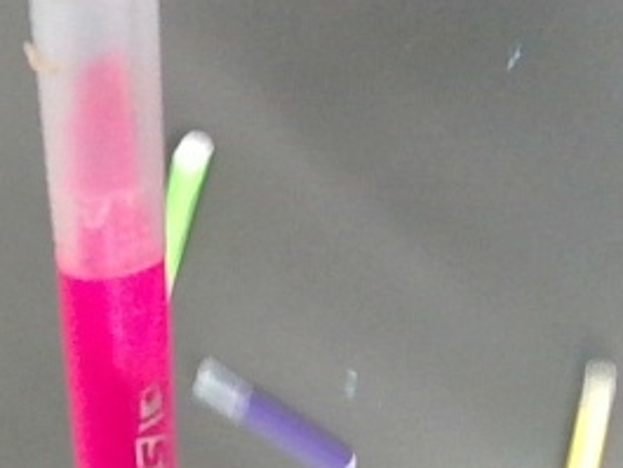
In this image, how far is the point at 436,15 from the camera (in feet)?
1.185

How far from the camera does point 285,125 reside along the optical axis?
41.2 centimetres

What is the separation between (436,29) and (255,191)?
0.401 ft

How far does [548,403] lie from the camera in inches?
20.63

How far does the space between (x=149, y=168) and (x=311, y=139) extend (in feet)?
1.003

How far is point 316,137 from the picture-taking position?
1.356 ft

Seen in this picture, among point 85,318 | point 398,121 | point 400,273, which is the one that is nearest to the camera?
point 85,318

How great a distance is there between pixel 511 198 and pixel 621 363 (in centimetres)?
12.9

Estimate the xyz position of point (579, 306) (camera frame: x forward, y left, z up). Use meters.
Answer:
(0.464, -0.130, -0.037)

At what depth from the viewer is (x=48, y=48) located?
0.103m

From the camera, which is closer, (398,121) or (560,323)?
(398,121)

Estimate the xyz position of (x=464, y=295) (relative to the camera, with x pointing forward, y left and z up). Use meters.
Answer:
(0.470, -0.075, -0.032)

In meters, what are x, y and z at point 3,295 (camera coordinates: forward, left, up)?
(0.543, 0.190, -0.037)

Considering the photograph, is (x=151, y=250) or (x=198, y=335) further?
(x=198, y=335)

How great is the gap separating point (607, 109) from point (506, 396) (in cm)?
20.4

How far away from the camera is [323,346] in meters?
0.523

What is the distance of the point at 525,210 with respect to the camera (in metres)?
0.423

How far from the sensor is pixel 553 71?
0.371 m

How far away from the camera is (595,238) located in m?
0.430

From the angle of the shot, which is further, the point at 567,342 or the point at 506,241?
the point at 567,342

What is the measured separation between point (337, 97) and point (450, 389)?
21.1cm

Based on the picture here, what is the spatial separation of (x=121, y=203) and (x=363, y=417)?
0.476m

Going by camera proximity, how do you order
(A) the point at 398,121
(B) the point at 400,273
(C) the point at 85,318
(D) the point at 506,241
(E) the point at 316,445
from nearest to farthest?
(C) the point at 85,318 < (A) the point at 398,121 < (D) the point at 506,241 < (B) the point at 400,273 < (E) the point at 316,445
